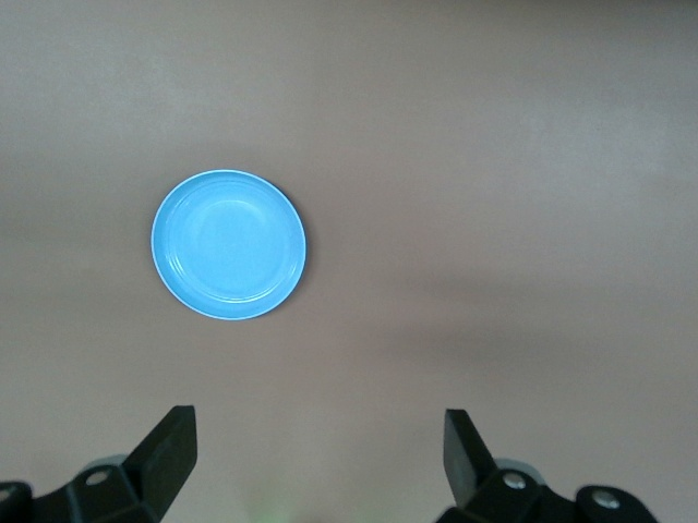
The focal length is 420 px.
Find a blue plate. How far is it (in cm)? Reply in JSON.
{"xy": [229, 236], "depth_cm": 56.0}
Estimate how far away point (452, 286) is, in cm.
59.3
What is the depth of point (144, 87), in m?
0.522
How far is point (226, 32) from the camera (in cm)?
51.1
